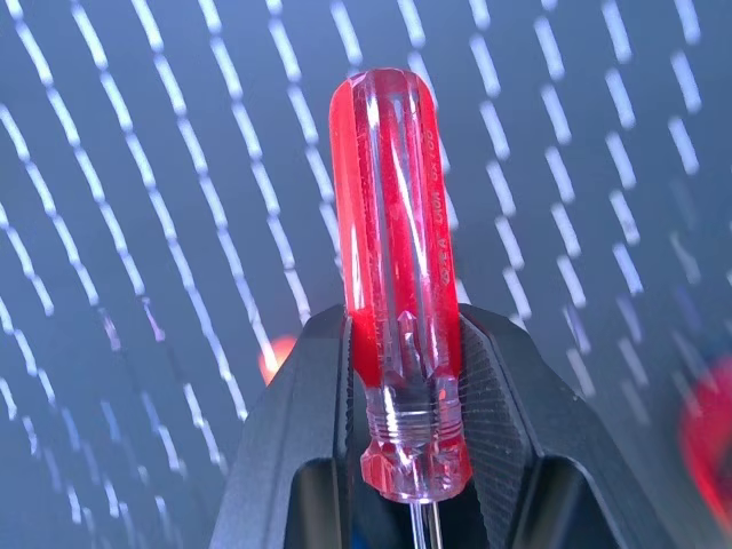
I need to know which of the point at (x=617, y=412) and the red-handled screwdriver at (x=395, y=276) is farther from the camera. The point at (x=617, y=412)
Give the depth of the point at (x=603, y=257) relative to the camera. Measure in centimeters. About 15.4 centimeters
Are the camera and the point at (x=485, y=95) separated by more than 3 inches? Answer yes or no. Yes
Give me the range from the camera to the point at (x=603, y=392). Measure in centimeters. About 16.3 centimeters
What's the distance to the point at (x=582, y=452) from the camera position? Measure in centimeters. About 5.9 centimeters
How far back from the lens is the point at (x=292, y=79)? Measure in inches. About 5.7 inches
